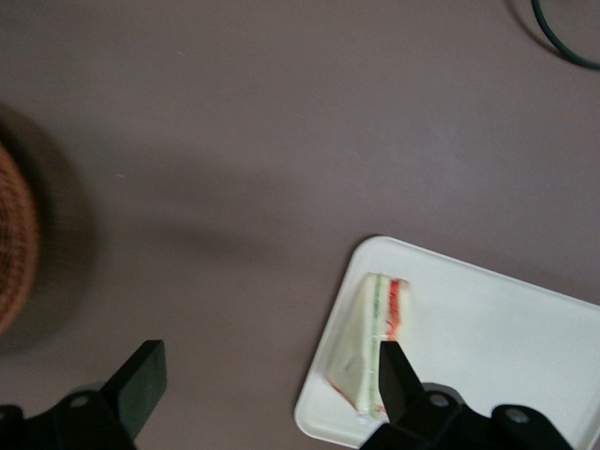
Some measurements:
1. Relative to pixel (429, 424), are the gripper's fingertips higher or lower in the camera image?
Higher.
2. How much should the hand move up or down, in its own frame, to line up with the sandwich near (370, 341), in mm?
Down by 98 mm.
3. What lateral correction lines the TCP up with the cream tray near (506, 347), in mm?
Right by 260 mm.
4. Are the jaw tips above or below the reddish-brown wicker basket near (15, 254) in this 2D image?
Below.
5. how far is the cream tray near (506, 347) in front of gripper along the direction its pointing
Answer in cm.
Approximately 25.3 cm.
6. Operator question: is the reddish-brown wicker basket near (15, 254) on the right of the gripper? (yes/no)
No.
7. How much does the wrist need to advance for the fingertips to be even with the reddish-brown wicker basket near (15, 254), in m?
Approximately 0.205 m.
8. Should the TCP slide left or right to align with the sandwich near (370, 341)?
Right.
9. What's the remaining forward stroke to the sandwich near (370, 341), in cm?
Approximately 19.9 cm.
